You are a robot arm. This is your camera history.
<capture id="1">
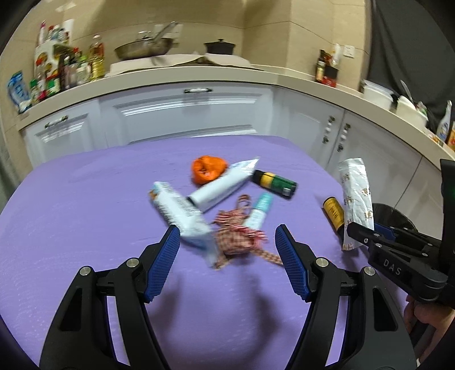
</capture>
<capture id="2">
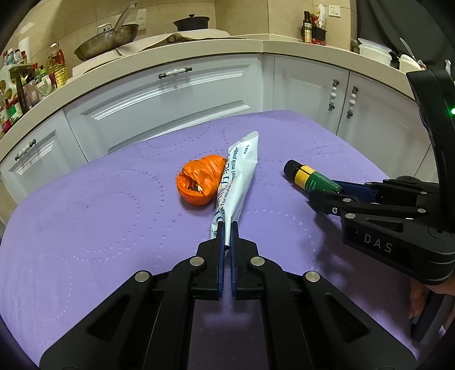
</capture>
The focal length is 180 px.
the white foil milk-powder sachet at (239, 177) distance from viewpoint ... 14.8 centimetres
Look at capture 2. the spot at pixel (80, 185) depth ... 20.9 centimetres
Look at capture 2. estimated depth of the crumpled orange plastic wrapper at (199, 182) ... 15.2 centimetres
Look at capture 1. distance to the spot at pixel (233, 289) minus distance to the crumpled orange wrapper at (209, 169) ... -10.4 centimetres
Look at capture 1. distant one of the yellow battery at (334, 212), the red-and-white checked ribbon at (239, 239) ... The yellow battery
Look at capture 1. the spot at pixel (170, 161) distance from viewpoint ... 31.8 centimetres
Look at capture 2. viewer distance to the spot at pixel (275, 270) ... 7.3 centimetres
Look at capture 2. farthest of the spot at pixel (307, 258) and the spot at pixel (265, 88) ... The spot at pixel (265, 88)
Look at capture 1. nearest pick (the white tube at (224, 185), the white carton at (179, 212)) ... The white carton
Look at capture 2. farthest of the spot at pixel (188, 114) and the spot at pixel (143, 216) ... The spot at pixel (188, 114)
